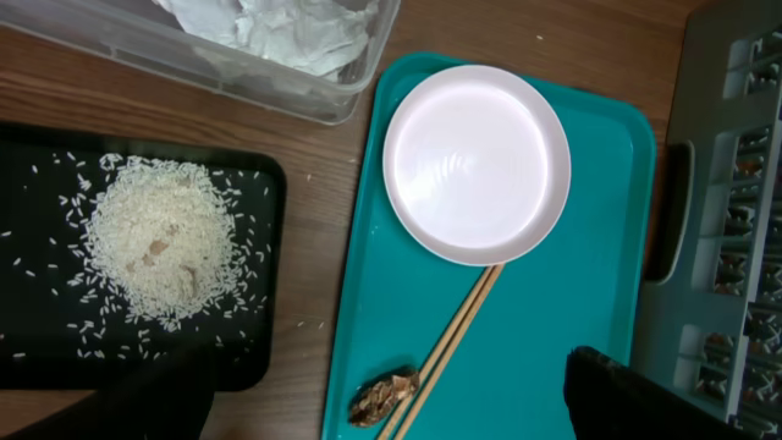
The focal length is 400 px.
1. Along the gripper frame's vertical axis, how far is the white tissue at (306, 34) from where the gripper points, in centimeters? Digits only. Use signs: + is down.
-6.7
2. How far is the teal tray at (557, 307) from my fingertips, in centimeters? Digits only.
35.7
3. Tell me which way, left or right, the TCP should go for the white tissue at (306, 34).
left
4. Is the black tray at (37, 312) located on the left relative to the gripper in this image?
Yep
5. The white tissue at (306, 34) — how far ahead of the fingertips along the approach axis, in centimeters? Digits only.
27.8
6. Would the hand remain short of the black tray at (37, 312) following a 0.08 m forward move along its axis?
Yep
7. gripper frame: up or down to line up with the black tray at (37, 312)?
down
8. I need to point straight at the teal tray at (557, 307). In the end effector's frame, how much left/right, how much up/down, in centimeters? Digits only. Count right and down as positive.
17.0, 18.5
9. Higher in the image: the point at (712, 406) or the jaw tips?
The jaw tips
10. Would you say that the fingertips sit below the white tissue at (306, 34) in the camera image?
Yep
